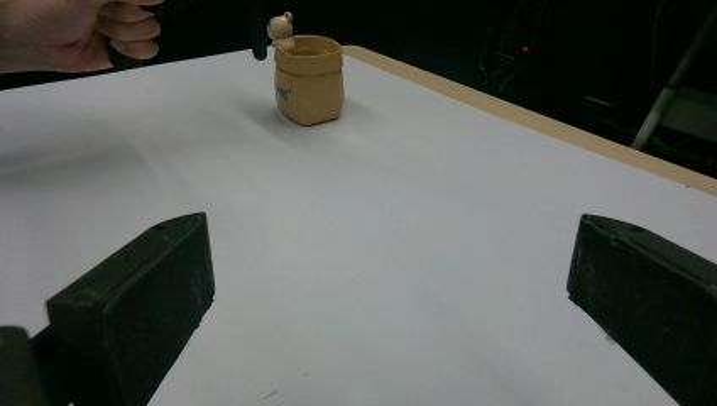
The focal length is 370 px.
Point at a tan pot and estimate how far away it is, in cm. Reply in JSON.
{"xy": [308, 80], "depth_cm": 37.6}
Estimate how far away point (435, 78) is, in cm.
60.0
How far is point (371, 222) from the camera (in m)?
0.283
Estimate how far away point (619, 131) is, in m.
1.654
